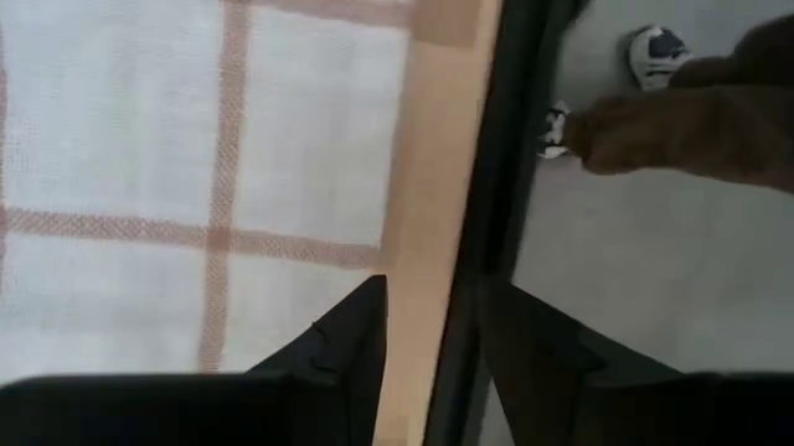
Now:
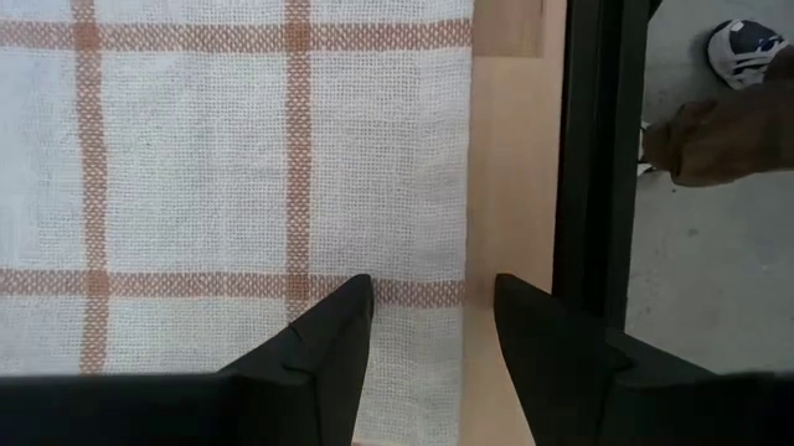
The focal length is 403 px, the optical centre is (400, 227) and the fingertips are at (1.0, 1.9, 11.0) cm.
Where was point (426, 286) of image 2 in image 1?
[344, 244]
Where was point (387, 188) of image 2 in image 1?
[317, 154]
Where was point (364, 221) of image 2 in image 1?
[291, 182]
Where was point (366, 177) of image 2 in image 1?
[298, 141]
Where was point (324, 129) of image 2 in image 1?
[258, 87]
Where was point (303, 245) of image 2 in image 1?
[227, 200]
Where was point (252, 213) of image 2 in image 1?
[176, 163]
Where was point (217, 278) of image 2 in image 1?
[135, 223]
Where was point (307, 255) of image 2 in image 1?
[230, 209]
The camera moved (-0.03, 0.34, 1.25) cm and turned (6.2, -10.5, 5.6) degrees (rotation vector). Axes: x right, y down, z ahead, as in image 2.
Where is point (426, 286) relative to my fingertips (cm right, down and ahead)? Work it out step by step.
Match in image 1: (344, 244)
Lens distortion: small
Without the rotation = (344, 244) rotated by (-6.2, 10.5, -5.6) degrees = (422, 290)
Disparity in x = 422 - 426 = -4 px, too small to triangulate
Depth ~ 11.3 cm
Right of the camera = (x - centre x) * depth / focal length = (426 - 400) * 11.3 / 403 = 0.7 cm
Down from the camera = (y - centre y) * depth / focal length = (286 - 227) * 11.3 / 403 = 1.7 cm
From the fingertips = (right, down, depth) - fingertips = (0.7, 1.7, 11.3) - (1.0, 1.9, 11.0) = (-0.3, -0.2, 0.3) cm
Between the fingers? yes
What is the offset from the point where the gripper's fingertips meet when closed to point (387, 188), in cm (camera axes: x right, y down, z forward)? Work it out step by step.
Match in image 1: (317, 154)
Lens distortion: small
Without the rotation = (317, 154) rotated by (-6.2, 10.5, -5.6) degrees = (388, 204)
Disparity in y = 204 - 188 = 16 px
Pixels from centre = 204 - 227 = -23 px
Depth = (focal length * move down - pixels from centre * move ahead) / disparity = (403 * 0.34 - (-23) * 1.25) / 16 = (137.02 - (-28.75)) / 16 = 165.77 / 16 = 10.4 cm
Right of the camera = (x - centre x) * depth / focal length = (387 - 400) * 10.4 / 403 = -0.3 cm
Down from the camera = (y - centre y) * depth / focal length = (188 - 227) * 10.4 / 403 = -1.0 cm
From the fingertips = (right, down, depth) - fingertips = (-0.3, -1.0, 10.4) - (1.0, 1.9, 11.0) = (-1.3, -2.9, -0.6) cm
Between the fingers? no
